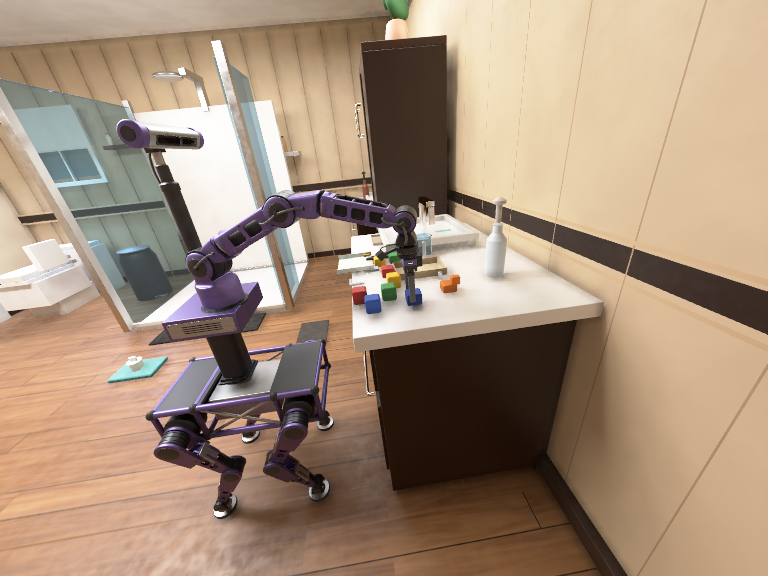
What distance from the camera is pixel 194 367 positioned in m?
1.237

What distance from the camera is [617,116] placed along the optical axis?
709 millimetres

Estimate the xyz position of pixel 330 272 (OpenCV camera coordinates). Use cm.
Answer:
(-70.3, -20.4, 370.6)

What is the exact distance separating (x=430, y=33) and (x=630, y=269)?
85.73 inches

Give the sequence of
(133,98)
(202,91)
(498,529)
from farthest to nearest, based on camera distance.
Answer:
(133,98), (202,91), (498,529)

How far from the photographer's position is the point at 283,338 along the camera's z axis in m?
2.407

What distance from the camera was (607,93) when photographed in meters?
0.727

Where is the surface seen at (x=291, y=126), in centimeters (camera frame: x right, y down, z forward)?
(-118.1, -206.3, 360.0)

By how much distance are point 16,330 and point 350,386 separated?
13.028 ft

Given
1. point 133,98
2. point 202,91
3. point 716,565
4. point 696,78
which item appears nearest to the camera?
point 696,78

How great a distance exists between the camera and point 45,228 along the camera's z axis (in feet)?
12.405

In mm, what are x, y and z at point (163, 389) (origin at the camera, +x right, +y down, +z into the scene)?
(-1545, 711, 1975)

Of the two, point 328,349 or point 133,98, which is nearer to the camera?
point 328,349

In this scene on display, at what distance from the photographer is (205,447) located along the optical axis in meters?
1.039

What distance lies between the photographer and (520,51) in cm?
104.7

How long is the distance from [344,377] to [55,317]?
12.478 feet

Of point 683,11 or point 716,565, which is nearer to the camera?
point 683,11

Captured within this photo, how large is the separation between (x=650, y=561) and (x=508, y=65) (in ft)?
5.617

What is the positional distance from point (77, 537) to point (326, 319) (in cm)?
179.1

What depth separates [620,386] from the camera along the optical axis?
80.9 cm

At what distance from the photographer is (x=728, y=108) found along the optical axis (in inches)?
19.79

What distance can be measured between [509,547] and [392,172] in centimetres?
191.1
